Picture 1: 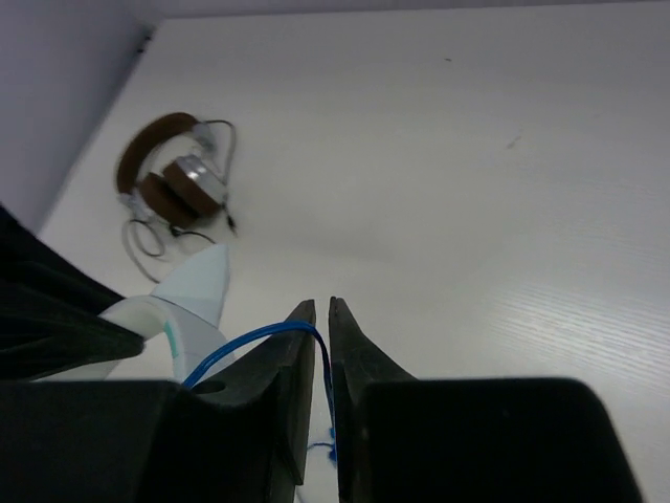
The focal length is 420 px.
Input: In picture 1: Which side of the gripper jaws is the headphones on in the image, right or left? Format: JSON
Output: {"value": "left"}
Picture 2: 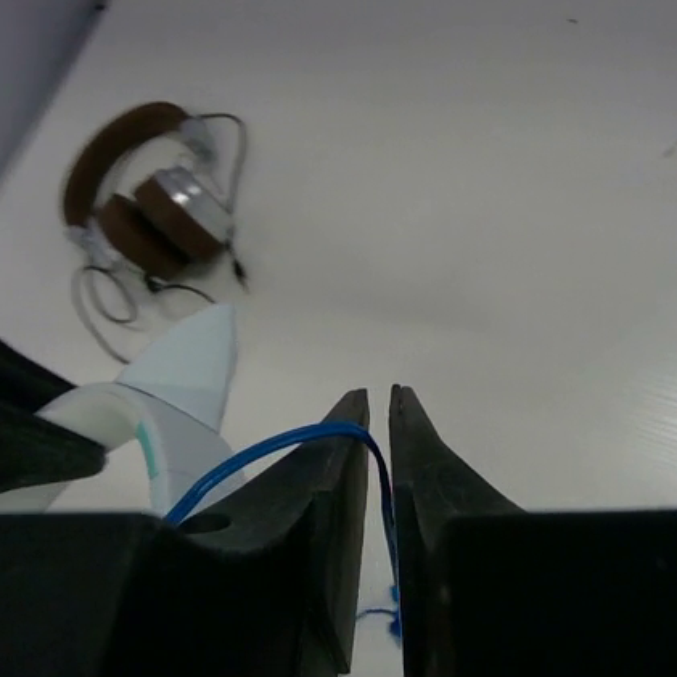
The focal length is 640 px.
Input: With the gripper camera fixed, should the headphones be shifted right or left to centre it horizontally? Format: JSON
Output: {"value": "right"}
